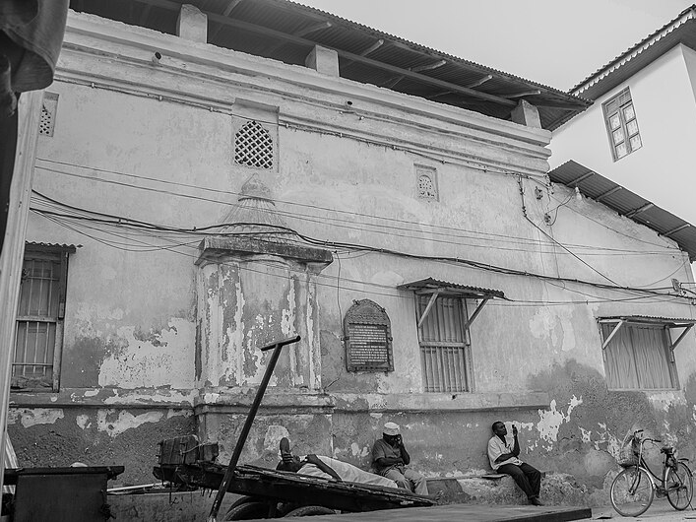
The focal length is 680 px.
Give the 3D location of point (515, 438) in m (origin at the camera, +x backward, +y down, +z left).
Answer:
(-9.98, 2.62, -2.47)

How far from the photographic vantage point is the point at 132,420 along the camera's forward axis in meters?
7.56

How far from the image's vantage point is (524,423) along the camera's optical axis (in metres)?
10.4

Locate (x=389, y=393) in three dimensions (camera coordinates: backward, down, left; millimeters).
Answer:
(-9280, 1808, -565)

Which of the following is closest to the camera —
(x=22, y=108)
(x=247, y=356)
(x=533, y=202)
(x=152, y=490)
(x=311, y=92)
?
(x=22, y=108)

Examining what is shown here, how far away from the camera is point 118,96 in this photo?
8518 millimetres

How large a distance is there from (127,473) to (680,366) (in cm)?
1007

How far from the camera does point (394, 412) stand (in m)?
9.24

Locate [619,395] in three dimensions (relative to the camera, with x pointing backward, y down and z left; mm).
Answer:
(-11575, 2304, -4660)

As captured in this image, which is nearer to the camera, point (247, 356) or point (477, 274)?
point (247, 356)

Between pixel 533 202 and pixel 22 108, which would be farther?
pixel 533 202

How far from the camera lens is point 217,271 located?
815cm

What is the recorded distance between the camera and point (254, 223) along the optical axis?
8650mm

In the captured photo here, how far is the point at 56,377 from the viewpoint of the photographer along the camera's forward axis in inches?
293

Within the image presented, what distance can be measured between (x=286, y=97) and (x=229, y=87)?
846 millimetres

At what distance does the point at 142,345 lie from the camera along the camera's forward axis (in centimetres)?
788

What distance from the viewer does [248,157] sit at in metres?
9.29

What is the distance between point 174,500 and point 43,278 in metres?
2.93

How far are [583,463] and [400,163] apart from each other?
560 centimetres

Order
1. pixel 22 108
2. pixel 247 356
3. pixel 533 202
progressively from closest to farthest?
pixel 22 108 < pixel 247 356 < pixel 533 202

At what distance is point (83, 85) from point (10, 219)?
21.4 feet

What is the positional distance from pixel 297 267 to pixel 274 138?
206cm
